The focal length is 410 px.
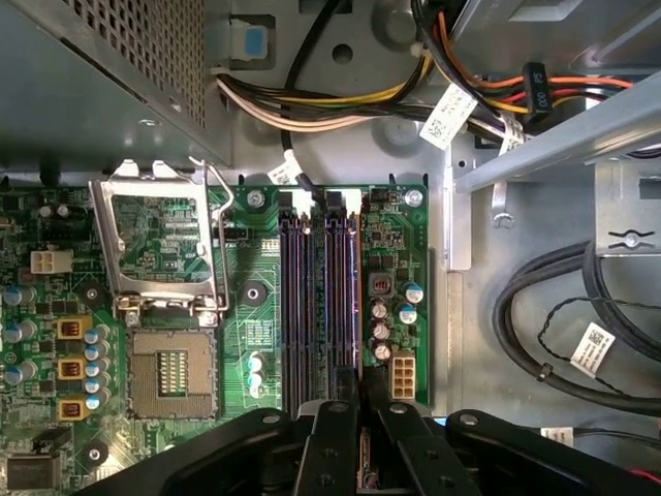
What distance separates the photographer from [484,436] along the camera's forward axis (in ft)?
0.320

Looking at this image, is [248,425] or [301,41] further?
[301,41]

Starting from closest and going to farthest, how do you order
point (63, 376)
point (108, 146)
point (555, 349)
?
point (108, 146), point (63, 376), point (555, 349)

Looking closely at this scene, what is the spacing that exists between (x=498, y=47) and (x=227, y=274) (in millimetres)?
142

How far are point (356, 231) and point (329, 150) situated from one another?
0.160 ft

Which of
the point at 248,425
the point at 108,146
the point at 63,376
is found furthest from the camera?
the point at 63,376

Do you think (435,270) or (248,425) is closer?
(248,425)

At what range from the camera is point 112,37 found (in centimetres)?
9.1

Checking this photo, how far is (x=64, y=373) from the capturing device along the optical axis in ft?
0.600

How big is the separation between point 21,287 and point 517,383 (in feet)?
0.789

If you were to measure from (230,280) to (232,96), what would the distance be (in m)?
0.081

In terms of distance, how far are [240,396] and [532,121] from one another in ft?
0.574

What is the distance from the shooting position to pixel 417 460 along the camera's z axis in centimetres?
8.4

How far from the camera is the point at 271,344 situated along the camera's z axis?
189 millimetres

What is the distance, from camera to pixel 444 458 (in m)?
0.085

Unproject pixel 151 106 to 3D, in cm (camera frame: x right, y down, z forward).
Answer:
(-4.9, -3.9, 11.0)

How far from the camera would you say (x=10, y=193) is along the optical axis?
0.187m

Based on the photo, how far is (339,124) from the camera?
0.192 meters

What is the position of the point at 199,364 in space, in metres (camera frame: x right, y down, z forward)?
(-0.060, 0.051, 0.186)

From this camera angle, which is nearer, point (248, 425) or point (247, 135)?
point (248, 425)

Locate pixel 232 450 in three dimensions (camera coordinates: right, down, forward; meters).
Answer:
(-0.022, 0.044, 0.091)

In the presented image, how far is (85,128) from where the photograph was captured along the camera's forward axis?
126 mm

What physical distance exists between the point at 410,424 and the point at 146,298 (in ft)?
0.427
